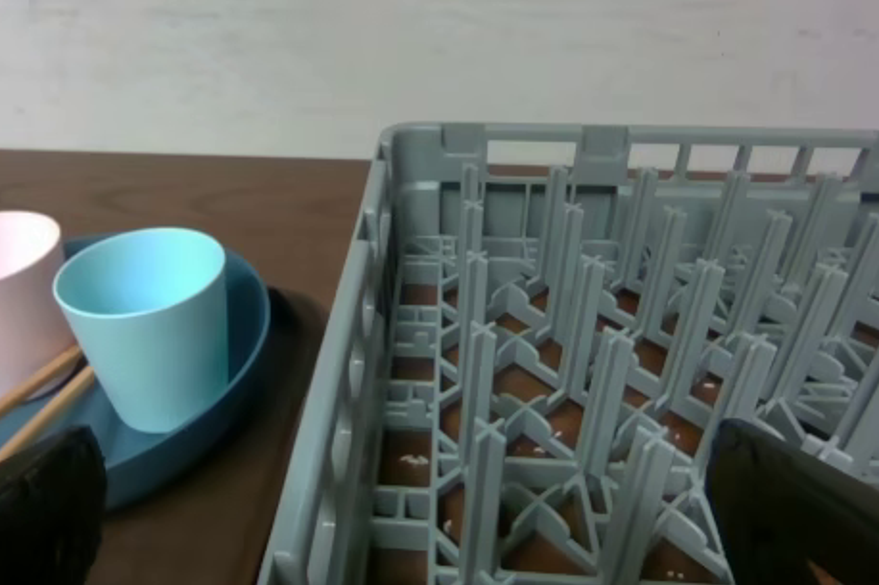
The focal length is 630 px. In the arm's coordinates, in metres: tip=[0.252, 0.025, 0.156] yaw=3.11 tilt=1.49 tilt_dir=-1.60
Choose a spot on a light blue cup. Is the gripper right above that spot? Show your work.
Light blue cup: pixel (139, 288)
Going straight down, the gripper lands: below the image
Offset right in the image ≈ -0.133 m
Offset up in the image ≈ 0.200 m
Image right, in the arm's axes = (cos(yaw), sin(yaw)) = (cos(3.11), sin(3.11)) = (-1.000, 0.032)
Image up, in the arm's axes = (-sin(yaw), cos(yaw)) = (-0.032, -1.000)
Move = offset right · image right + offset up · image up = -0.133 · (-1.000, 0.032) + 0.200 · (-0.032, -1.000) = (0.127, -0.204) m
Goal = tip + move = (0.252, 0.025) + (0.127, -0.204) = (0.379, -0.179) m
Distance to move = √(0.127² + (-0.204)²) = 0.240 m
Lined up (within 0.02 m)? 0.240 ≥ 0.02, so no
